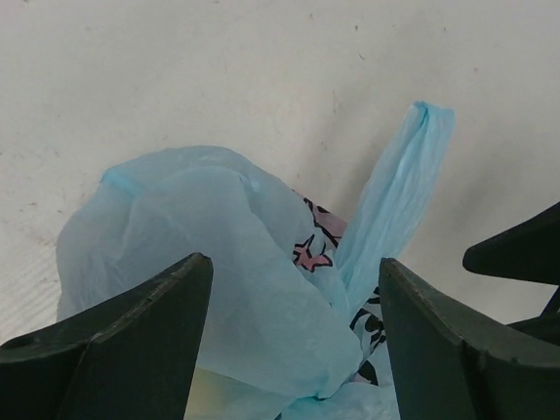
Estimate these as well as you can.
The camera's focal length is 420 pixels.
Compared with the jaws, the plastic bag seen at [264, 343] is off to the left.
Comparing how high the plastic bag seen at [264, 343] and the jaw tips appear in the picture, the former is lower.
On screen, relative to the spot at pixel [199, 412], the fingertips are higher.
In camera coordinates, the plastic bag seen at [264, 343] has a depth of 20cm.
